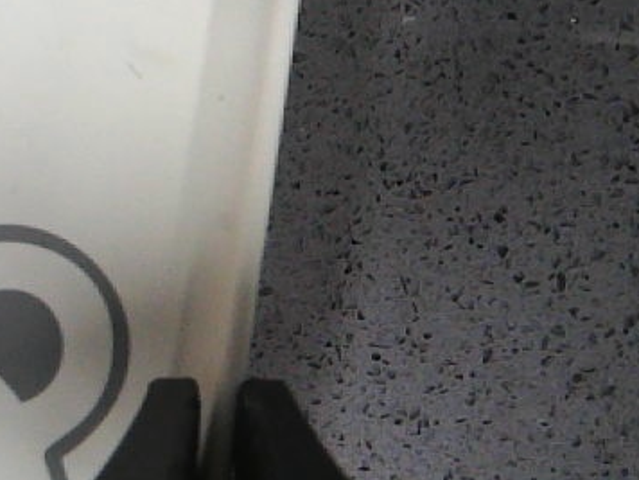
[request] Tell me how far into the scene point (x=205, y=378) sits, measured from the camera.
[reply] Around 148 millimeters.
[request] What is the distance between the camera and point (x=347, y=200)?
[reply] Around 225 millimeters.
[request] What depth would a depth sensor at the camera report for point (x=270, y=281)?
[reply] Around 220 millimeters.
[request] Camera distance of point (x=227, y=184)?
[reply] Around 155 millimeters.
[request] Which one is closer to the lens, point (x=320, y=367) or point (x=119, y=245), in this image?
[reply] Point (x=119, y=245).
